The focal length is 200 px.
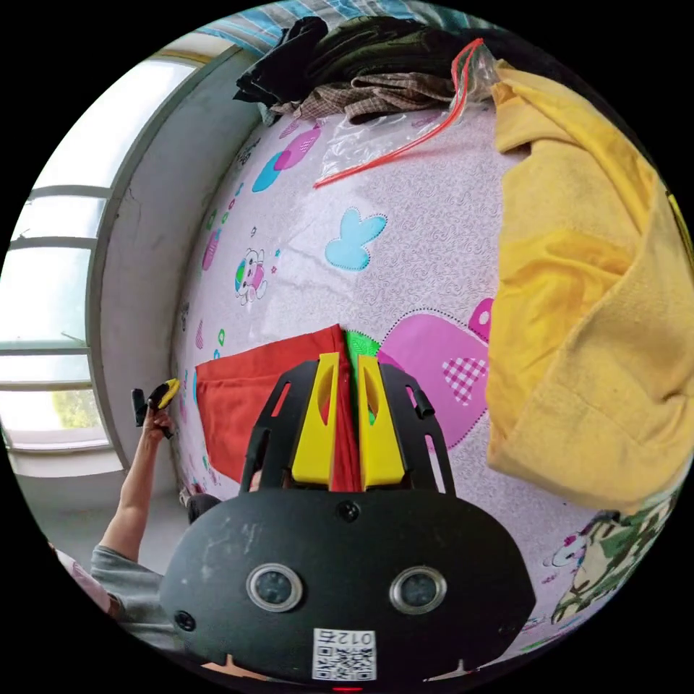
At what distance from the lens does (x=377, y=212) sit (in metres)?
0.206

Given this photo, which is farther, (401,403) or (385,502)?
(401,403)

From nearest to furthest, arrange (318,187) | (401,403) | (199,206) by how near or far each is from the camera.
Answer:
(401,403) < (318,187) < (199,206)

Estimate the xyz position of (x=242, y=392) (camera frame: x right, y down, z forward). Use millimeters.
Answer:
(-202, 76, 351)

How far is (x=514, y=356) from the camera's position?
0.353ft

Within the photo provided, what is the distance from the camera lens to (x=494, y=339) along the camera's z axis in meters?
0.128

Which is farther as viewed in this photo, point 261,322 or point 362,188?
point 261,322

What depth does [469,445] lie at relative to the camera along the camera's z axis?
15.8 centimetres

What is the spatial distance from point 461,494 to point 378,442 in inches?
6.98

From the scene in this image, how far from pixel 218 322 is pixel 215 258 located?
208mm

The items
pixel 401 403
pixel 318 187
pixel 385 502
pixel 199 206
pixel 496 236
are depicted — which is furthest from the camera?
pixel 199 206

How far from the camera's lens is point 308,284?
0.262 meters

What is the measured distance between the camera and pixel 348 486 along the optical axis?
0.217m

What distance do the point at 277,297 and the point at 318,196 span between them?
0.173 meters

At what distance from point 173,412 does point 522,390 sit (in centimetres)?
135.5

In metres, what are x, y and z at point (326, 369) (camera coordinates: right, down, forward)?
(-0.011, 0.008, 0.102)

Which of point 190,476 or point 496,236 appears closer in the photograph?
point 496,236

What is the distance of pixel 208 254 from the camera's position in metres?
0.504

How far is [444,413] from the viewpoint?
17.2cm

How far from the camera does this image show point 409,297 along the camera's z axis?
19.1cm

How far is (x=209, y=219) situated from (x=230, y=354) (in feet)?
1.941

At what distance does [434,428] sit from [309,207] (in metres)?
0.335

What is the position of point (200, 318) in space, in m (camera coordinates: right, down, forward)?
(-0.446, -0.104, 0.510)
